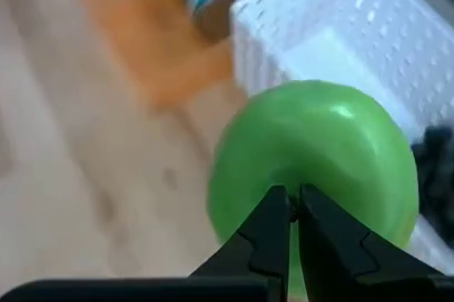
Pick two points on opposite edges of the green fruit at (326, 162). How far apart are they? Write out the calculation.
Physical size ≈ 6.7 cm
Opposite edges: (215, 159), (415, 165)
Apparent size = √((415 − 215)² + (165 − 159)²) = 200 px
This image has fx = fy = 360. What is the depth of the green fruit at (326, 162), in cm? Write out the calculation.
Depth = focal length × physical size ÷ apparent size = 360 × 6.7 ÷ 200 = 12.1 cm
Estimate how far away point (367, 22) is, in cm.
37.9
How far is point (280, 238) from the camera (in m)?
0.072
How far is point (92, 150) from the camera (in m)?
0.378
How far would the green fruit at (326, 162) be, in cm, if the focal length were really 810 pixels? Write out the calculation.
Depth = focal length × physical size ÷ apparent size = 810 × 6.7 ÷ 200 = 27.1 cm
